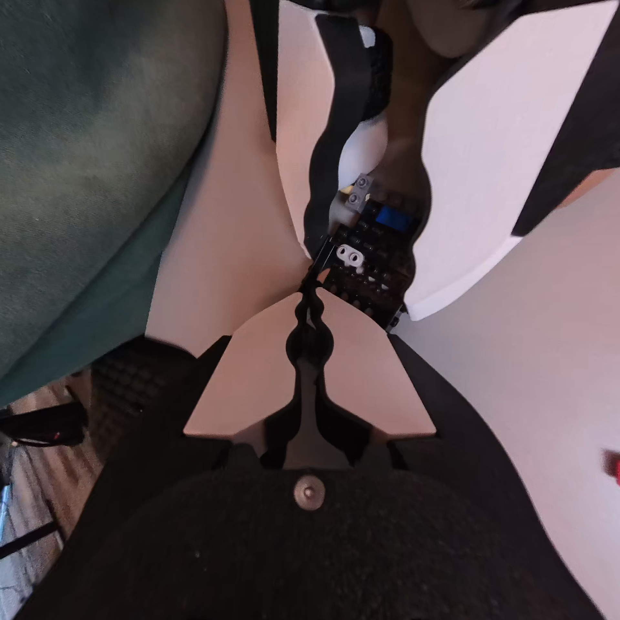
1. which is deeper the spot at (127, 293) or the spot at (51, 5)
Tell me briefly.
The spot at (127, 293), I'd say.
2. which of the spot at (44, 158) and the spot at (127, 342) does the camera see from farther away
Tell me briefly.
The spot at (127, 342) is more distant.
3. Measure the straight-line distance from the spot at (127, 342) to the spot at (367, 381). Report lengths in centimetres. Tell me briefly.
I'd say 24.8 cm.
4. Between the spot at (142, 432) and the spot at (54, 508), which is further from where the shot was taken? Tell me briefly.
It would be the spot at (54, 508).
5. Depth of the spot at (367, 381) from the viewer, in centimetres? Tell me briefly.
Somewhere near 7.8 cm.
